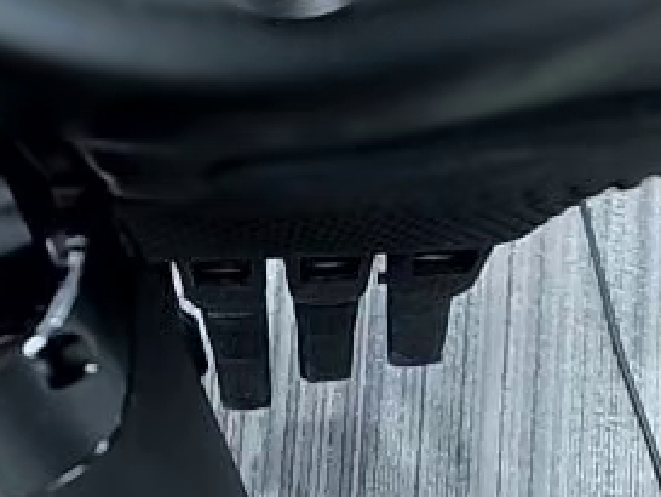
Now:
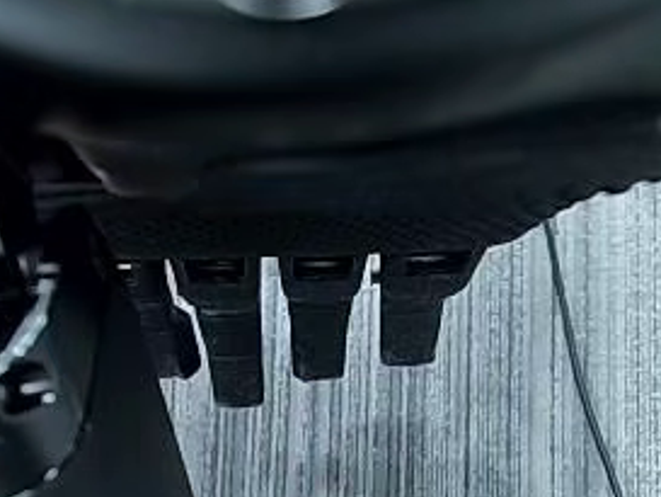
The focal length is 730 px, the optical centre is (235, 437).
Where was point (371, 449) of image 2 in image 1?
[325, 448]
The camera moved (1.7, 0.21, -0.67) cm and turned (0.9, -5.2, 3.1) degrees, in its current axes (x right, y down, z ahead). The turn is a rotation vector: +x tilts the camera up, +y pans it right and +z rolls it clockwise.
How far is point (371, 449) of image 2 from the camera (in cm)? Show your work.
In image 1: (325, 448)
Lens distortion: small
Without the rotation = (325, 448) rotated by (-0.9, 5.2, -3.1) degrees = (394, 453)
Shift in x = 394 - 371 = 23 px
Pixels from centre = 394 - 235 = 159 px
Depth = (focal length × move right - pixels from centre × move ahead) / shift = (730 × 1.7 - 159 × (-0.67)) / 23 = (1241 - (-106.53)) / 23 = 1347.53 / 23 = 58.6 cm
